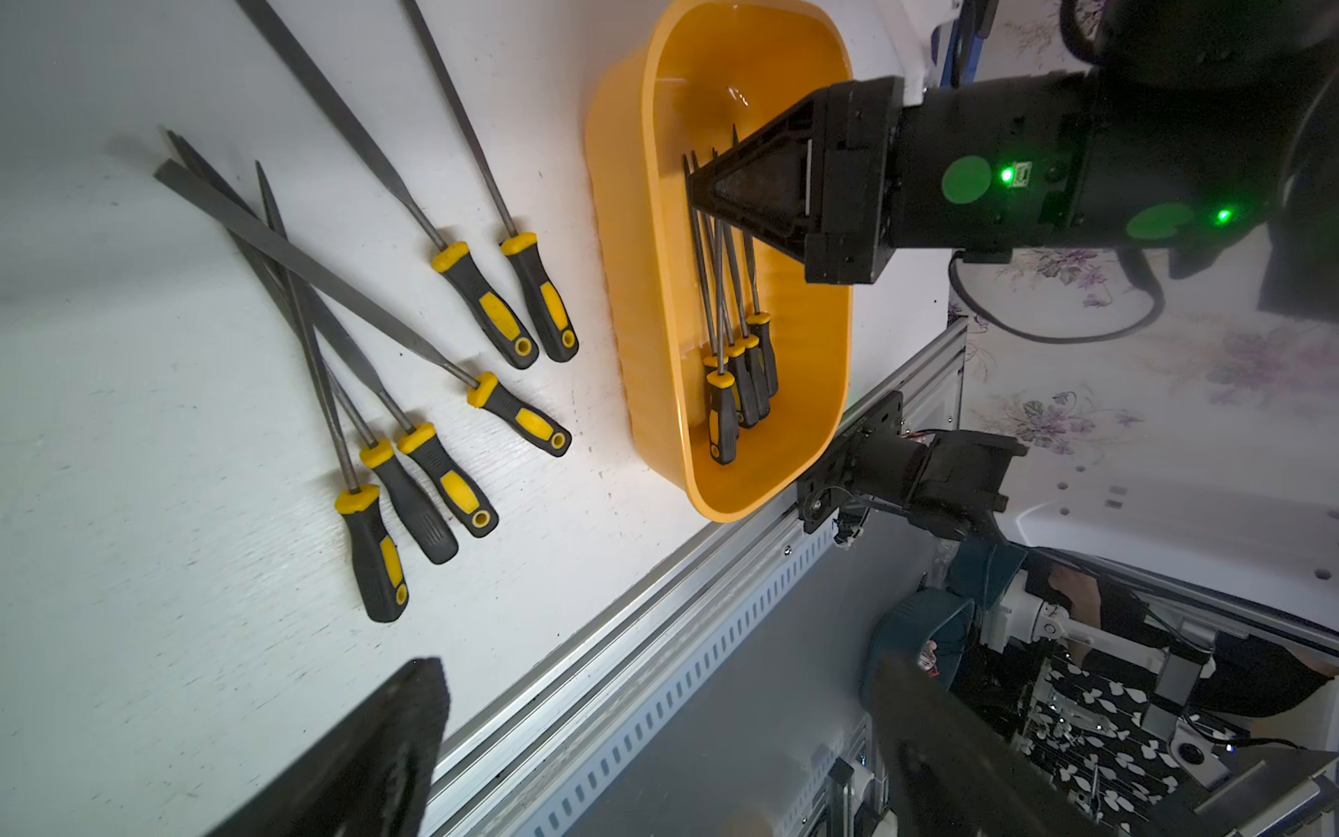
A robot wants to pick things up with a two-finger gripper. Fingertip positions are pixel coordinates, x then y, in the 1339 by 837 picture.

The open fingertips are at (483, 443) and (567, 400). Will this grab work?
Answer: Yes

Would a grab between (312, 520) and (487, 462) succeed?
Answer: Yes

